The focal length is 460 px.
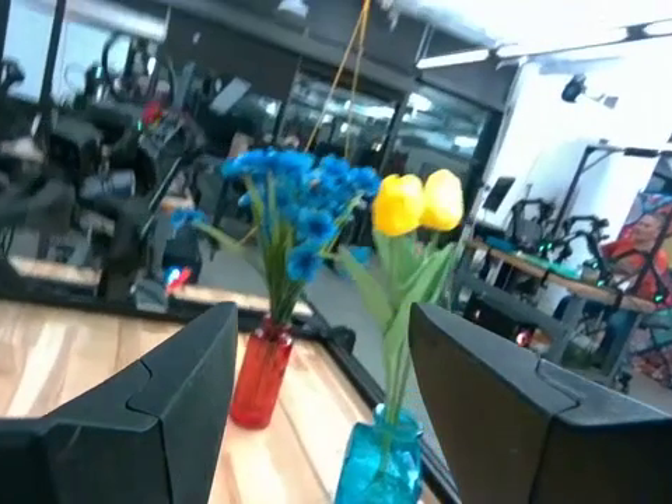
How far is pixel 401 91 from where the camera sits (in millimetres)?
5087

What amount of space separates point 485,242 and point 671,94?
2.10m

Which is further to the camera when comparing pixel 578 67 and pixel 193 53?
pixel 578 67

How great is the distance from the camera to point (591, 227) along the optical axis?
366.8 cm

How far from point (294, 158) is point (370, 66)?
4.89m

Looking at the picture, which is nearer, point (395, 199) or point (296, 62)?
point (395, 199)

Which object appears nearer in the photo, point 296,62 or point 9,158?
point 9,158

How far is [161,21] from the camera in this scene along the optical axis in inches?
158.32

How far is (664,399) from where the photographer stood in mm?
3688

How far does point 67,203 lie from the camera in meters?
0.45

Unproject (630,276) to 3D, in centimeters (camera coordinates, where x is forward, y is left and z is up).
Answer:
(345.4, -209.4, -17.4)

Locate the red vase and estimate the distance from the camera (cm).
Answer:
[256,377], 51.4 cm

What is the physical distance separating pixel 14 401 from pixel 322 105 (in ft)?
15.42

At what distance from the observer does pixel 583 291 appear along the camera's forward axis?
304.5 centimetres

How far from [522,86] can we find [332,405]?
5587 mm

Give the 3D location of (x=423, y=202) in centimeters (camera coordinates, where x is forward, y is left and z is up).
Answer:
(36.6, -6.7, 3.9)

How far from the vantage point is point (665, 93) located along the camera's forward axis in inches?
163.83

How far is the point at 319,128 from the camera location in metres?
4.87
